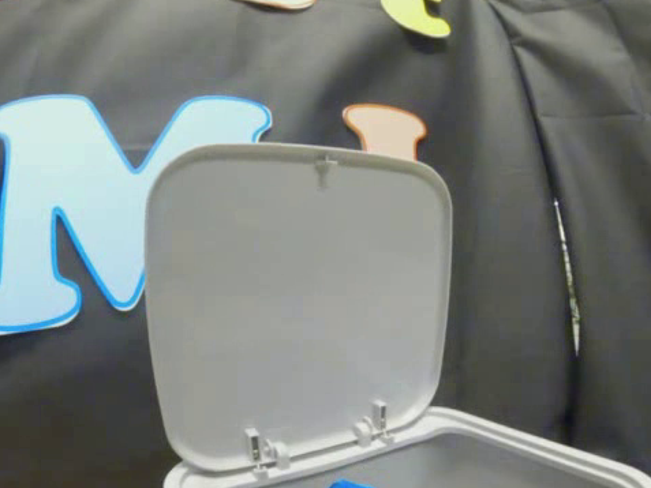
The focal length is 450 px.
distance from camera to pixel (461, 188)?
33.5 inches
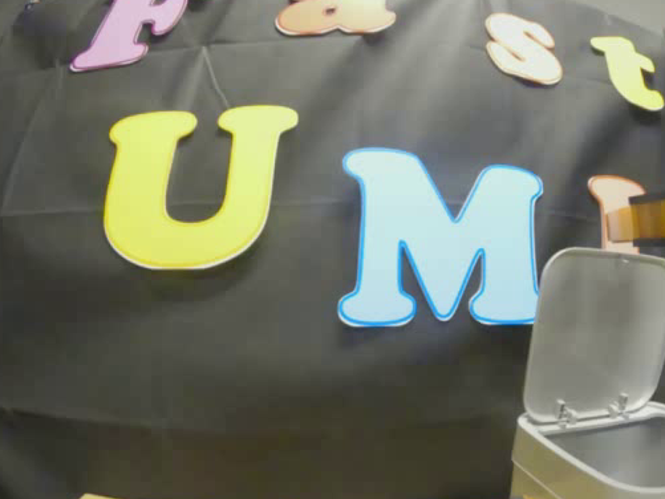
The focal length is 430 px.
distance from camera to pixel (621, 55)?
37.2 inches
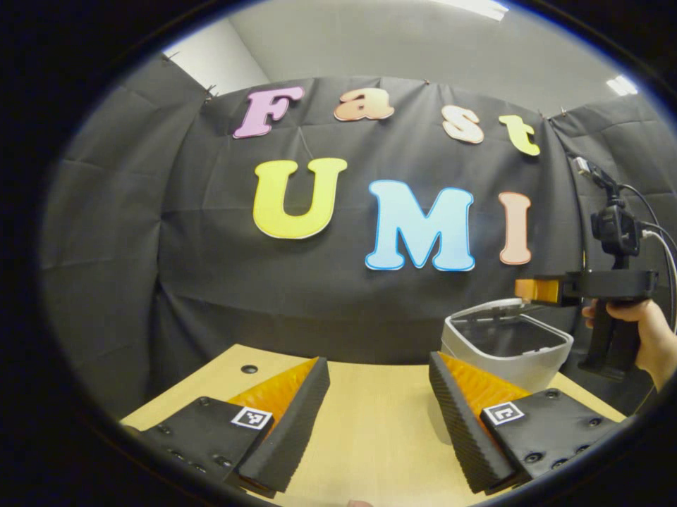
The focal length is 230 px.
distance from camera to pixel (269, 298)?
30.9 inches
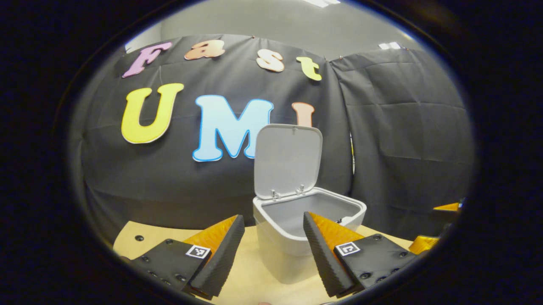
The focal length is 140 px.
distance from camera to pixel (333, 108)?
37.2 inches
